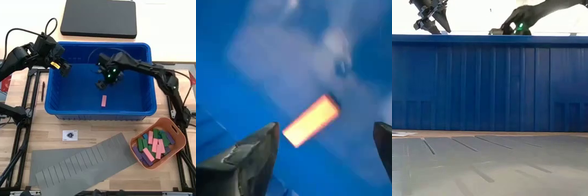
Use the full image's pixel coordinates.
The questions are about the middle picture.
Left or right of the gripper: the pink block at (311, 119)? left
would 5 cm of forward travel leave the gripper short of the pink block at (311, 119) yep
